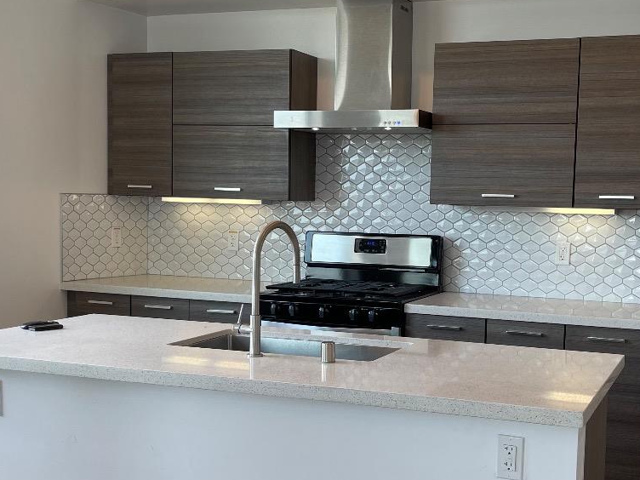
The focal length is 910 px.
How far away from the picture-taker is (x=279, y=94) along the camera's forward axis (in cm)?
489

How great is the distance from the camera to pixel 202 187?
5.10 m

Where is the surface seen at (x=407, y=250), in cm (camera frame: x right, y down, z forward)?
(47, 6, 492)

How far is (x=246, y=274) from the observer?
5.36 metres

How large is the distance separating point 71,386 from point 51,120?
7.91 feet

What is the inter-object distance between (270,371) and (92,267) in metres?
2.89

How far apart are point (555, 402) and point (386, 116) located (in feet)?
8.04

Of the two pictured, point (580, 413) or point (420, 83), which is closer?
point (580, 413)

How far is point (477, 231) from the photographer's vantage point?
15.8 feet

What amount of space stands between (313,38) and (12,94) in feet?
5.31

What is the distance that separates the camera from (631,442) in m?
3.91

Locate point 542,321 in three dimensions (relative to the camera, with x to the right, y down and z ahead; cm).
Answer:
(101, 37, 406)

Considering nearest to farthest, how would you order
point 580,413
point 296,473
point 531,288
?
1. point 580,413
2. point 296,473
3. point 531,288

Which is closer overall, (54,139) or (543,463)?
(543,463)

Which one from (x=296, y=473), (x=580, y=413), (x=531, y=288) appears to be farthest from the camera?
(x=531, y=288)

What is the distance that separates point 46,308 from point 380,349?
99.0 inches

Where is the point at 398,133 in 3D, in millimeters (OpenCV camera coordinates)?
(430, -578, 4958)

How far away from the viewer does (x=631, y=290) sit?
446 cm

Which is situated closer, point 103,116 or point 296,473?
point 296,473

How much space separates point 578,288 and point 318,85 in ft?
6.04

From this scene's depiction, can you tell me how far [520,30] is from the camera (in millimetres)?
4669

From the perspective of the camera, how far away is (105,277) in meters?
5.41

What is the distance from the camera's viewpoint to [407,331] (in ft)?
14.2
